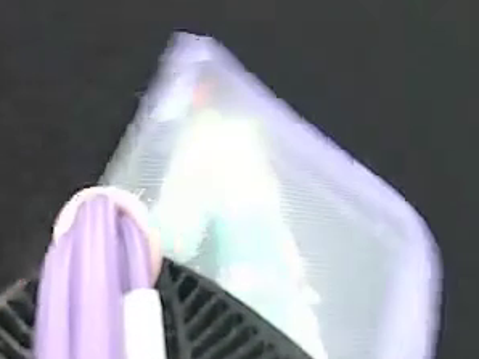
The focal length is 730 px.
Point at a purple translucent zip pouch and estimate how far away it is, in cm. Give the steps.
Pixel: (364, 319)
Endpoints: (141, 105), (433, 349)
Apparent size = √((433 − 141)² + (349 − 105)²) = 381 px
Physical size ≈ 14.7 cm
Distance = focal length × physical size / apparent size = 730 × 14.7 / 381 = 28.2 cm
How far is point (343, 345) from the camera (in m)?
0.268
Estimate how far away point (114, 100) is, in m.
0.289
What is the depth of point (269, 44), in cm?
31.4
